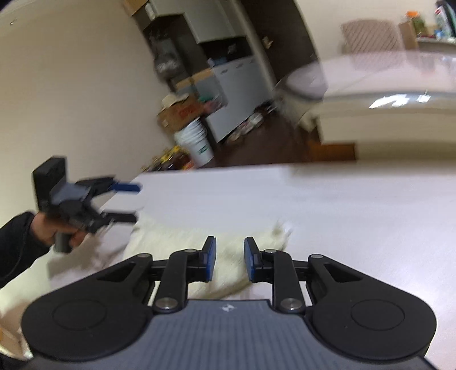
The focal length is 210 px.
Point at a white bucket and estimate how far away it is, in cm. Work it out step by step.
Position in the image: (195, 142)
Endpoints: (184, 127), (209, 162)
Size in the image = √((209 − 184)² + (162 − 127)²) = 43 px
True size ≈ 45.0 cm
Distance from the camera = focal length × true size / size in the image = 210 × 45.0 / 43 = 219.8 cm
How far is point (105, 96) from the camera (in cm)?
160.6
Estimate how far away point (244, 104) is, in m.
2.619
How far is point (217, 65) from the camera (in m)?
2.336
